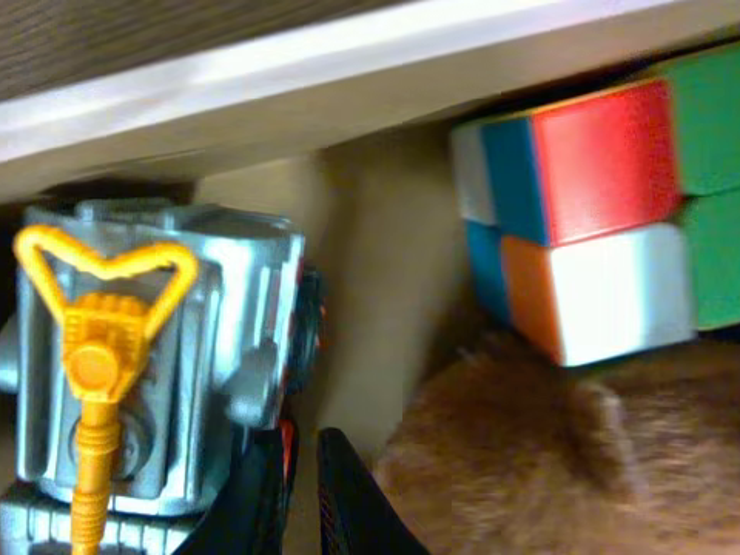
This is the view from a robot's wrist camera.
The camera is separated from the coloured cube at (600, 290) by 9.1 cm.
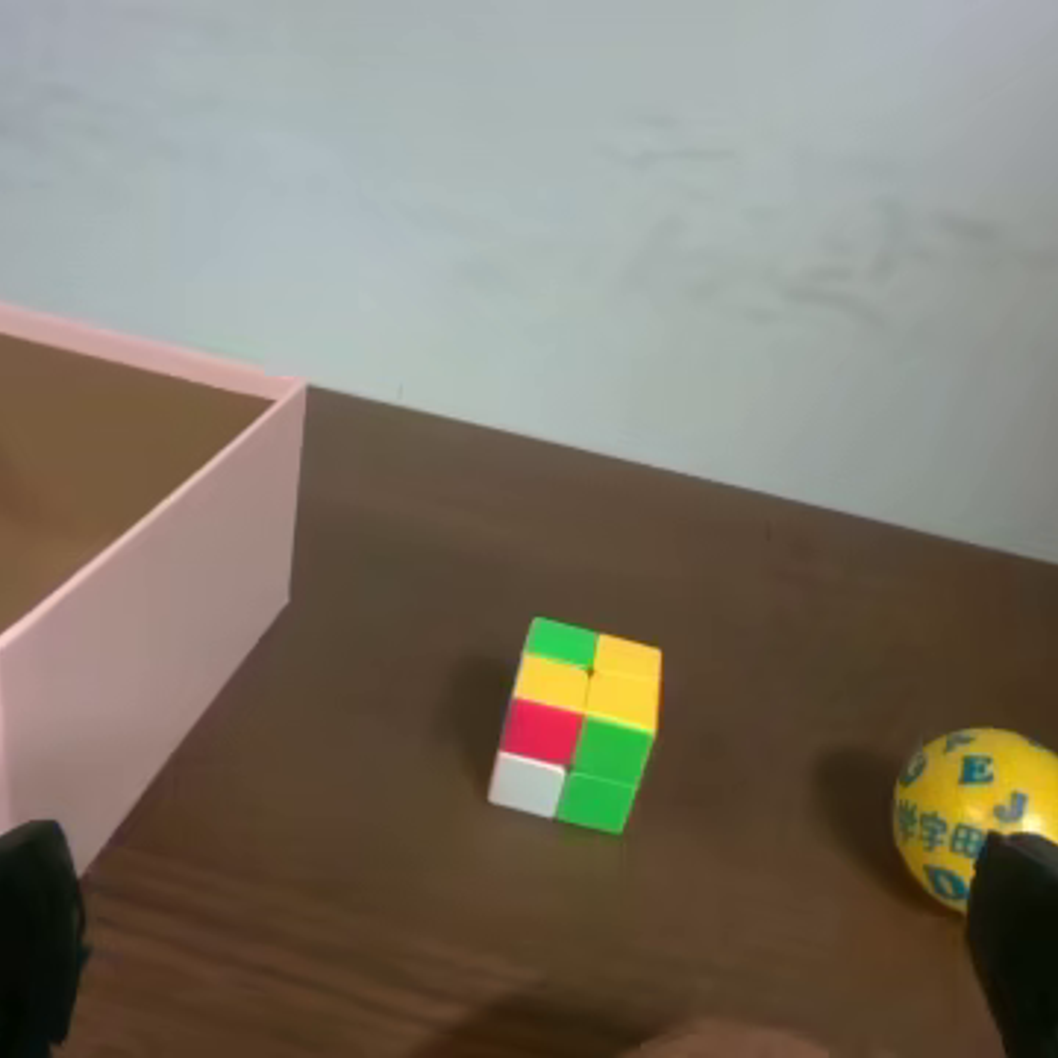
The camera is separated from the multicoloured cube at (583, 706) by 31.8 cm.
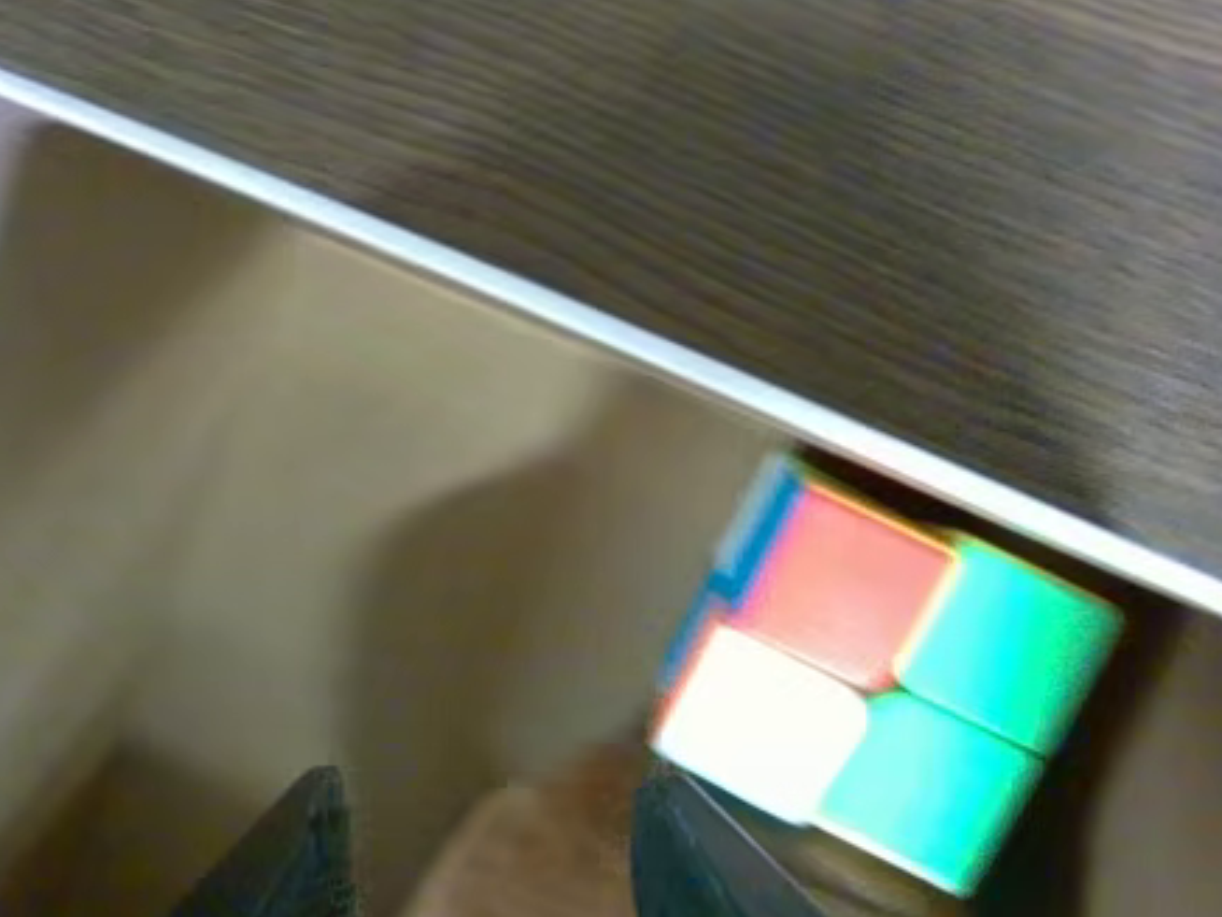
The camera is separated from the coloured cube at (1001, 663) by 13.8 cm.
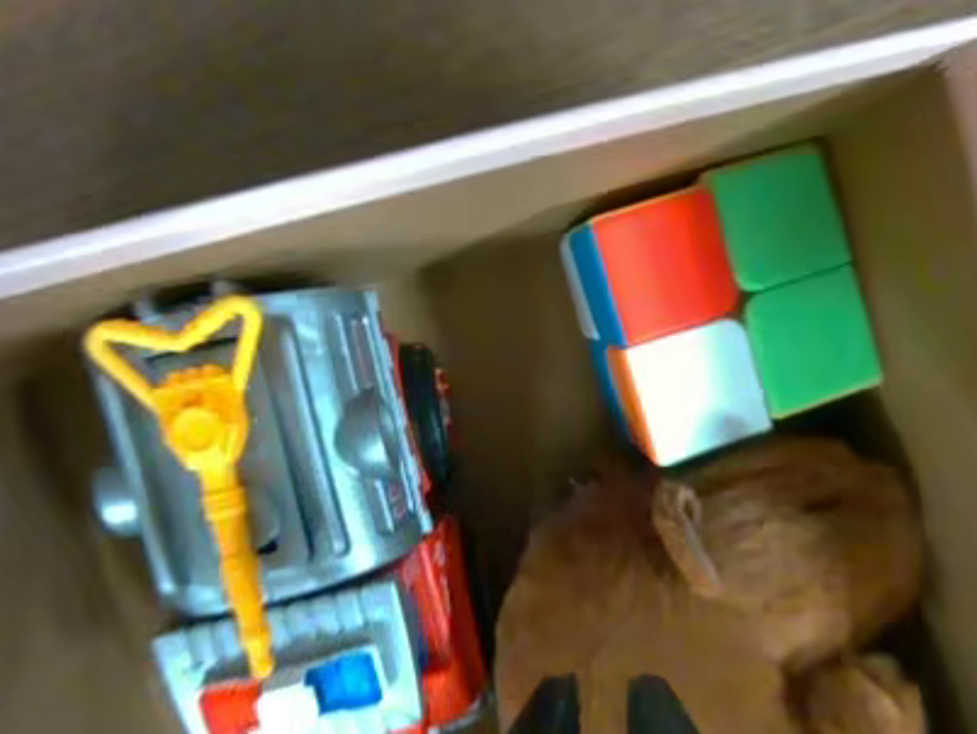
The camera is separated from the colourful cube at (652, 288) by 14.9 cm.
